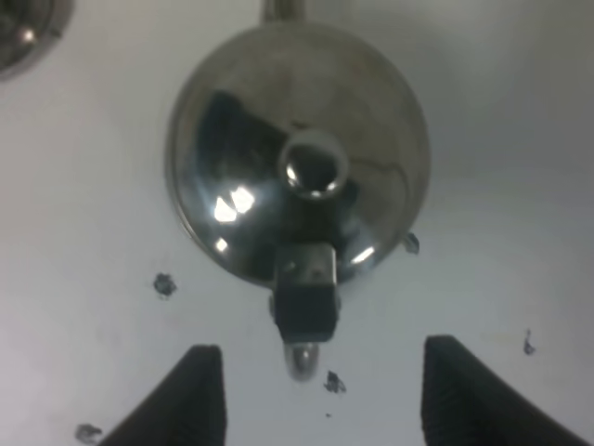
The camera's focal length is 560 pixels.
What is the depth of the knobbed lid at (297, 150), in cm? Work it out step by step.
Physical span ≈ 5.9 cm
Edge pixels: (289, 23), (303, 243)
Span in the image = sqrt((303 - 289)^2 + (243 - 23)^2) = 220 px
Distance from the camera = focal length * physical span / span in the image = 560 * 5.9 / 220 = 15.0 cm
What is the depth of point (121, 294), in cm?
24.0
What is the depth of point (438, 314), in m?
0.256
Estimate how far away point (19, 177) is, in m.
0.232
